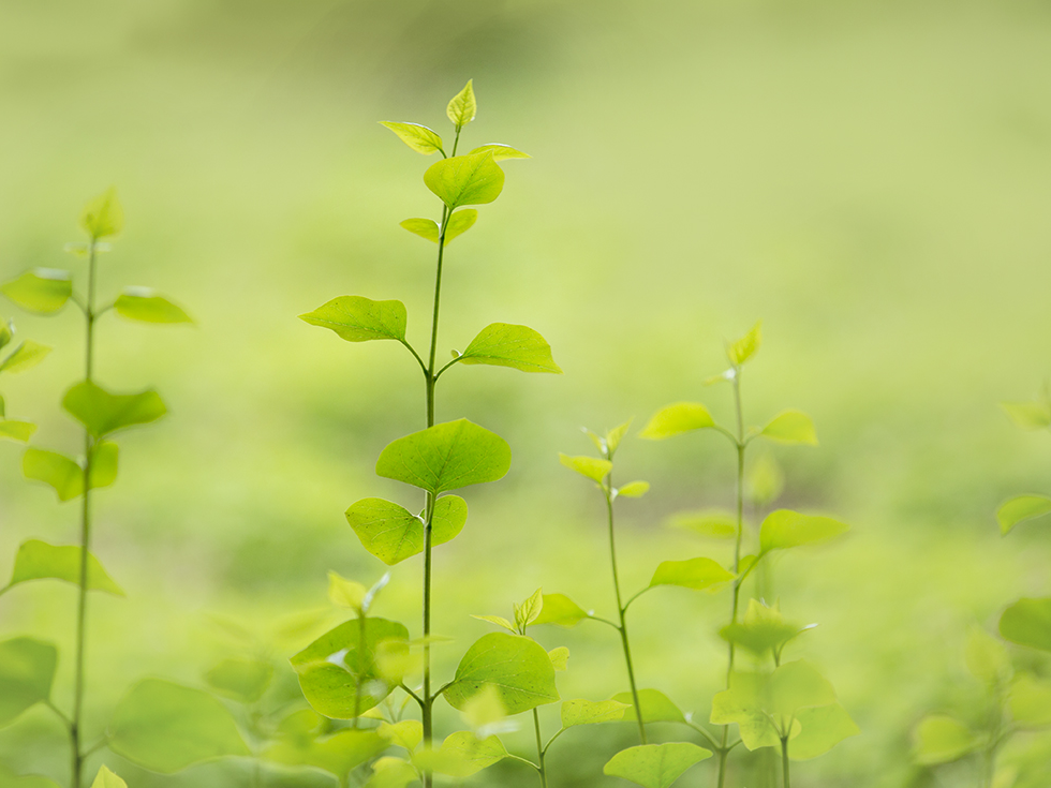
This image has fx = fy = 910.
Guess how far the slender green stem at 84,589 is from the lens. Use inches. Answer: 10.6
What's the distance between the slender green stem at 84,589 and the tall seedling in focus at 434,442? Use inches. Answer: 4.4
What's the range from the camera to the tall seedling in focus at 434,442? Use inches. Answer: 11.0
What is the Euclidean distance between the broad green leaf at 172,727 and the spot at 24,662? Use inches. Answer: 1.8
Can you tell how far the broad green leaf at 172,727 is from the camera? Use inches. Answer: 10.5
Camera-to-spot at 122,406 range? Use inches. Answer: 10.3
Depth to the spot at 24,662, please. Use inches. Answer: 10.0
